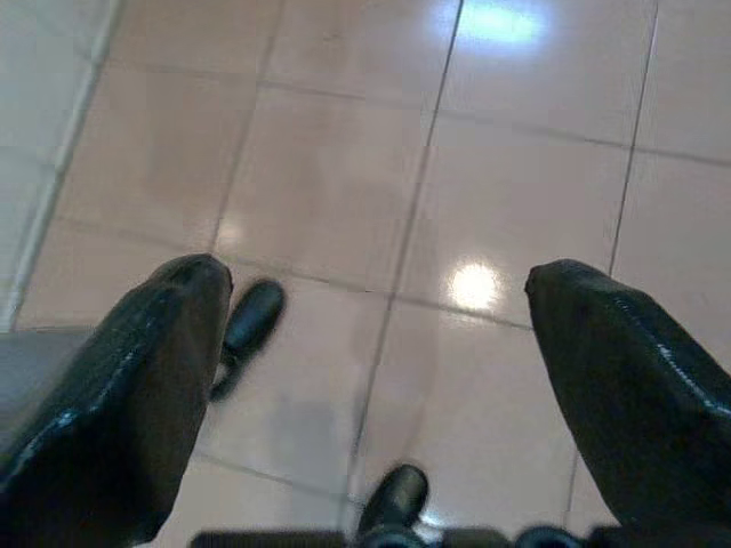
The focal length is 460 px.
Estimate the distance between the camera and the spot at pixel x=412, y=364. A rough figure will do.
649mm

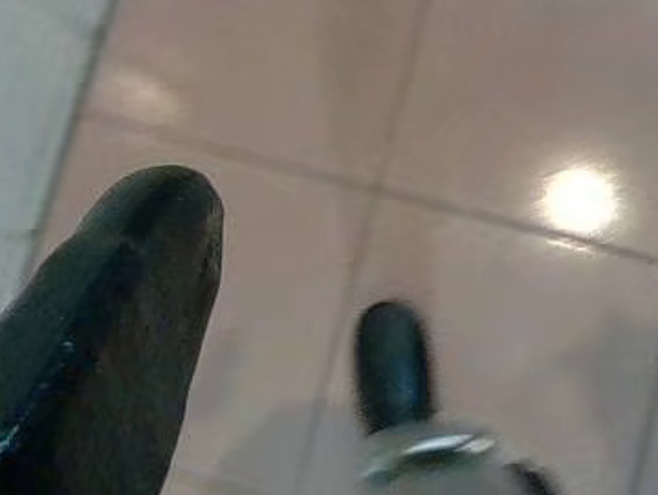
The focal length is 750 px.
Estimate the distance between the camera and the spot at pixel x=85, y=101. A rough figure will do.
707mm

